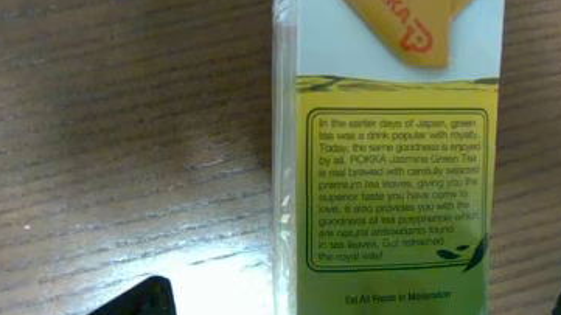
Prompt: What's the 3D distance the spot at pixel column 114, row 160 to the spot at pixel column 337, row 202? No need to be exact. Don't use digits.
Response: eight centimetres

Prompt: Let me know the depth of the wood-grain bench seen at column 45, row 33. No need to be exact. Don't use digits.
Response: thirteen centimetres

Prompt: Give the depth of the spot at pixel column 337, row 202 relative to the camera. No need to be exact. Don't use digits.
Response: eight centimetres

